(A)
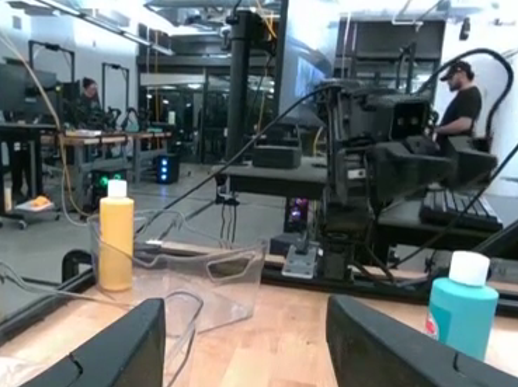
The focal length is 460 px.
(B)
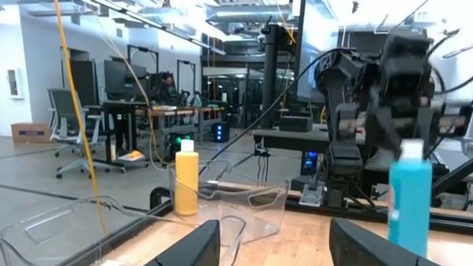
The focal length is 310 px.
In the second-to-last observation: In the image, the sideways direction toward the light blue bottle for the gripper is right.
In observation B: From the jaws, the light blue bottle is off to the right as seen in the photo.
